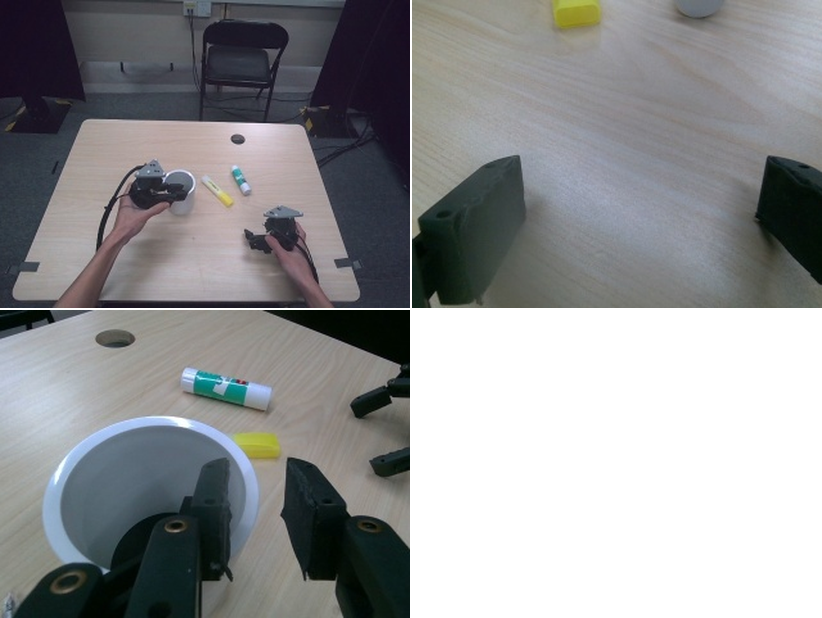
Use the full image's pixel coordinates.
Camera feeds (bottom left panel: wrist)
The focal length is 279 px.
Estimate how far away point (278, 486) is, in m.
0.247
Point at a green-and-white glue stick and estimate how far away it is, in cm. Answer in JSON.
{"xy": [226, 389], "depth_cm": 29.4}
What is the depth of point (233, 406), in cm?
30.9
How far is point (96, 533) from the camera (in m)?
0.142
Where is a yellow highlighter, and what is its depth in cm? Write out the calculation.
Position in the image: (258, 445)
Edges: (256, 432), (256, 458)
Size in pixels = 458 − 432 = 26 px
Physical size ≈ 2.4 cm
Distance from the camera = focal length × physical size ÷ size in pixels = 279 × 2.4 ÷ 26 = 25.8 cm
